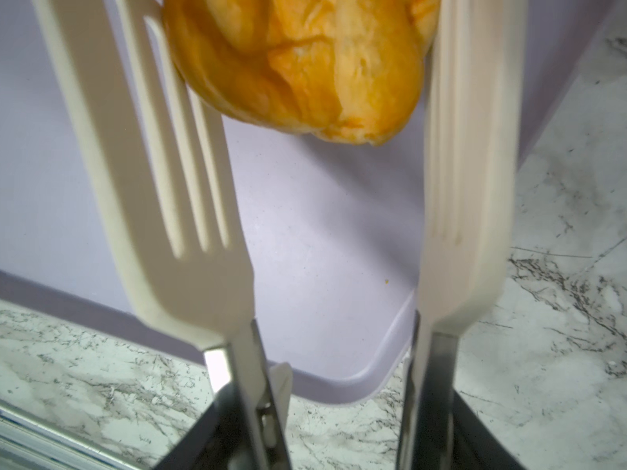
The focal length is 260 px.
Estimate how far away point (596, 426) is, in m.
0.184
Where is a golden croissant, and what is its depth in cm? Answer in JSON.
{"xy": [296, 65], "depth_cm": 7.0}
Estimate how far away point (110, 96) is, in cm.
5.4
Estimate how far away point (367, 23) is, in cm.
6.8
